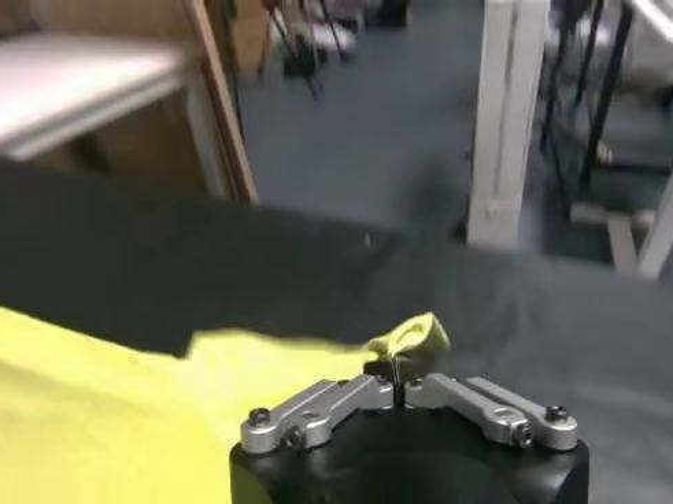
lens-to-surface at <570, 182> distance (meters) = 2.020
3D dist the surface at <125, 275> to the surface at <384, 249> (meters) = 0.237
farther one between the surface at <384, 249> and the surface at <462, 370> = surface at <384, 249>
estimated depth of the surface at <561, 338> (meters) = 0.313
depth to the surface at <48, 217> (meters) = 0.525
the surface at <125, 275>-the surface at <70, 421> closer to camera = surface at <70, 421>
